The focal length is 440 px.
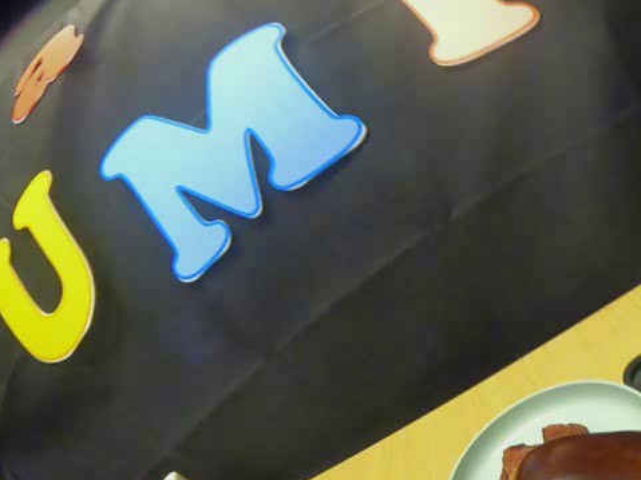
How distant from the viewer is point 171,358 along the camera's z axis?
657 mm

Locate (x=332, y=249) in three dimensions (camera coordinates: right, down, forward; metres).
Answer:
(0.017, 0.014, 0.586)

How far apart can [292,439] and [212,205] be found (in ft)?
1.387

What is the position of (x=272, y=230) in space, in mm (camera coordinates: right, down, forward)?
(-69, -17, 606)

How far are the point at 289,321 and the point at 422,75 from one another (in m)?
0.414

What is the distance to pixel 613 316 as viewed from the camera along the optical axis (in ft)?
1.203

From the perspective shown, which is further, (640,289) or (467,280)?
(467,280)

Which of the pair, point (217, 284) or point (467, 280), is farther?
point (217, 284)

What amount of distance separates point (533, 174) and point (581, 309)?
22.2 centimetres

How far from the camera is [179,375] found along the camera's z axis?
65.8cm

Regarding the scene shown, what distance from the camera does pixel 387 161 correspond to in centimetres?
55.4

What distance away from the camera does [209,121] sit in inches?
23.87

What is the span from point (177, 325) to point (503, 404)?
0.501 meters

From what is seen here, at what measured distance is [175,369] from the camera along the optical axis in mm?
658

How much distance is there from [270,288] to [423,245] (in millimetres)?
224

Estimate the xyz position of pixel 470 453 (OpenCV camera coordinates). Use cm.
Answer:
(12.1, 21.4, 31.9)

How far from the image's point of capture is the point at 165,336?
2.144 feet

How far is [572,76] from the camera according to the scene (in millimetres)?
460

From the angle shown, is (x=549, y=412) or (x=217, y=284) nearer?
(x=549, y=412)

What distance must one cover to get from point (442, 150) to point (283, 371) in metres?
0.413

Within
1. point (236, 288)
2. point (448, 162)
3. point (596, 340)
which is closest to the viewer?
point (596, 340)

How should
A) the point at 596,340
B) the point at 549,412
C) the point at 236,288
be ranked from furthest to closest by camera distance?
the point at 236,288 > the point at 596,340 > the point at 549,412

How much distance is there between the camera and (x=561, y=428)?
269 mm
